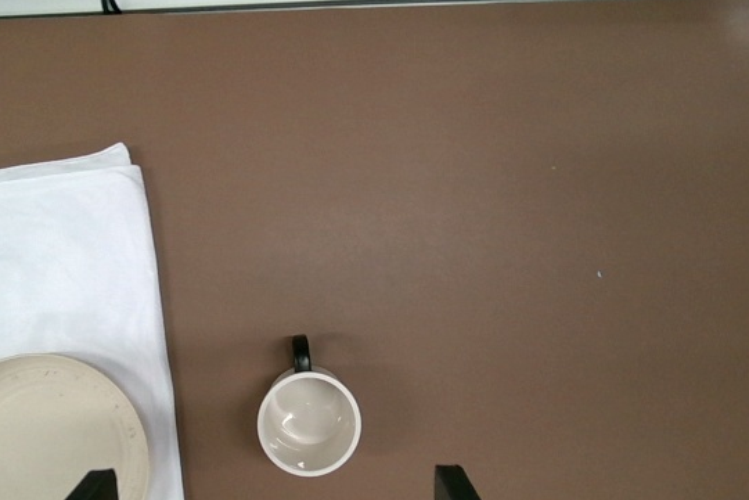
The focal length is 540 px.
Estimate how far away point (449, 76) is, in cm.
58.4
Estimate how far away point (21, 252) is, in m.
0.562
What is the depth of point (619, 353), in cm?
58.3
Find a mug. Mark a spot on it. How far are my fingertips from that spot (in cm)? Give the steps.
Where the fingertips would meet: at (276, 477), depth ≈ 16.4 cm
Mug: at (310, 417), depth ≈ 57.0 cm
Ahead = object depth - fingertip depth = 57.0 - 16.4 = 40.6 cm
Right of the fingertips ≈ 0.9 cm
Down from the fingertips ≈ 8.4 cm
Total distance = sqrt(ahead^2 + right^2 + down^2) = sqrt(40.6^2 + 0.9^2 + 8.4^2) = 41.5 cm
